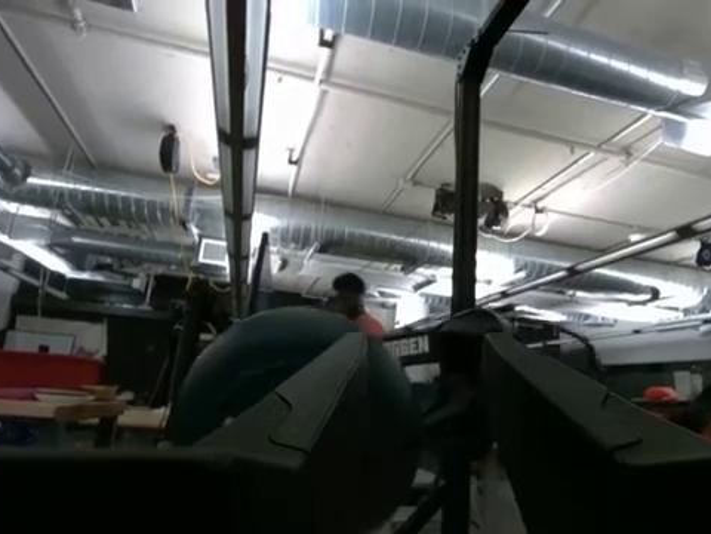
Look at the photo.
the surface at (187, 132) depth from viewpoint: 3.63 metres
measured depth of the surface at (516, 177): 3.83 metres
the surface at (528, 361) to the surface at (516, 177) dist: 4.03 metres
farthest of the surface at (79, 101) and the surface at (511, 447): the surface at (79, 101)
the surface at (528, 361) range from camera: 0.09 metres
